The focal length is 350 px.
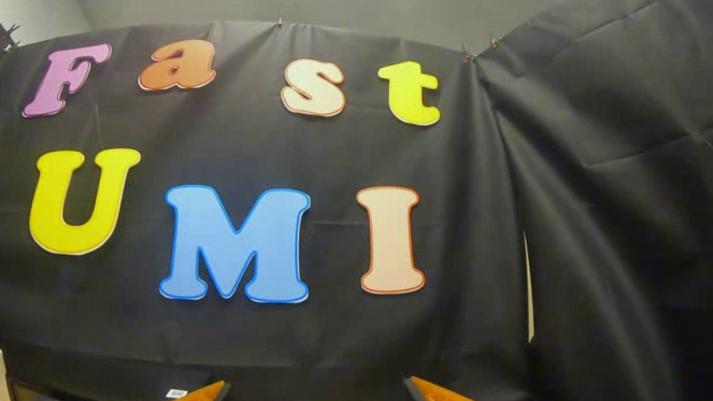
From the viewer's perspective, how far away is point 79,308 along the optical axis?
1.769ft

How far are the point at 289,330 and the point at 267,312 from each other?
0.07 m

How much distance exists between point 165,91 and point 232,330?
73.9 cm

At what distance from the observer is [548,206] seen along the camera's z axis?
2.814 ft

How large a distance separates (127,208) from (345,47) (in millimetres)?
875

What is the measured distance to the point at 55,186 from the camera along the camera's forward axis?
24.27 inches

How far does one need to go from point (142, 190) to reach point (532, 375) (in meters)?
1.14

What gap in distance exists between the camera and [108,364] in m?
0.51

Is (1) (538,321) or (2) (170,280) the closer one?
(2) (170,280)

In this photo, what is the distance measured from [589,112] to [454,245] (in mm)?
601

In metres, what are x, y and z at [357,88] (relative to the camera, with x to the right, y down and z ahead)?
(0.011, -0.382, 0.988)

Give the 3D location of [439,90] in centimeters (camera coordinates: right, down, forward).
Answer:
(28.4, -42.2, 108.8)

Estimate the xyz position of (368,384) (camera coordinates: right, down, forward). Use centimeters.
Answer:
(3.8, 46.1, 66.6)

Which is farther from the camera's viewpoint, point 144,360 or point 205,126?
point 205,126

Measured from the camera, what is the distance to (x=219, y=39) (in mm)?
950

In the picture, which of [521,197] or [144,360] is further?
[521,197]

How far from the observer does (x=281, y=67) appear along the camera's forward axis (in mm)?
951

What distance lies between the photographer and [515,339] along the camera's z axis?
77.1 centimetres

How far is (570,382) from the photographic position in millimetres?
637

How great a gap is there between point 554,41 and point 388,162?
2.534 ft

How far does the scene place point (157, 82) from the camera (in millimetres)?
825
